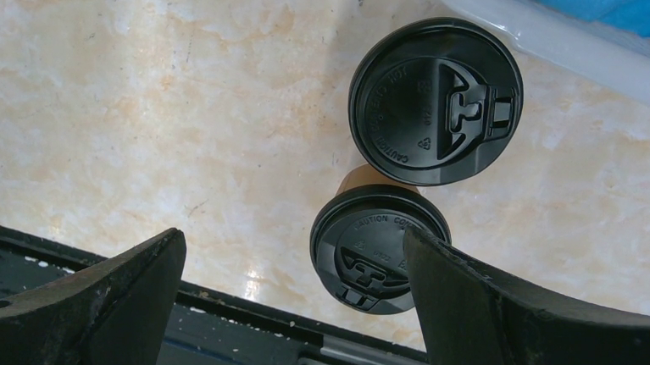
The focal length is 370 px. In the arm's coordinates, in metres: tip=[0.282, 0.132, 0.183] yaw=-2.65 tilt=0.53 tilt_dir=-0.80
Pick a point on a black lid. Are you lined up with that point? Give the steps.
Black lid: at (436, 96)
Spot straight below the gripper: (329, 136)
Offset right in the picture: about 0.061 m
Offset up in the picture: about 0.049 m
Picture right, in the arm's axes = (cos(yaw), sin(yaw)) = (cos(-2.65), sin(-2.65)) = (-0.882, -0.472)
Picture up, in the arm's axes = (-sin(yaw), cos(yaw)) = (0.472, -0.882)
Move = offset right * picture right + offset up * picture up = 0.061 * (-0.882, -0.472) + 0.049 * (0.472, -0.882) = (-0.031, -0.072) m
Goal = tip + move = (0.282, 0.132) + (-0.031, -0.072) = (0.251, 0.060) m
Length of the move = sqrt((-0.031)^2 + (-0.072)^2) = 0.078 m
Lined up (within 0.02 m)? 0.078 >= 0.02, so no
